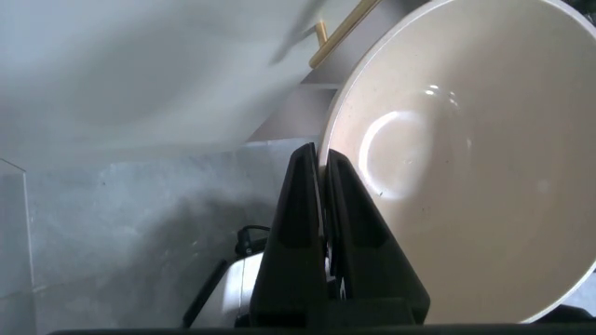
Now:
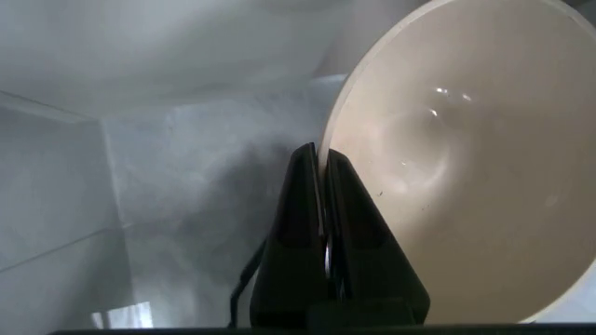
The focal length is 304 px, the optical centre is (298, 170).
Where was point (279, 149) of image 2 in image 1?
[213, 203]
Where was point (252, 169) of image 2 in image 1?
[185, 222]
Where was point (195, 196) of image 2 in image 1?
[125, 251]
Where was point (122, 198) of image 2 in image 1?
[38, 258]
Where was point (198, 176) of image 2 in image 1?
[130, 230]
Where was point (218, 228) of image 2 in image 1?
[147, 282]
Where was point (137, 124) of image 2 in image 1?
[67, 179]
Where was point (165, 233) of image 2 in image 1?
[87, 293]
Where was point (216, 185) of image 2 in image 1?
[148, 239]
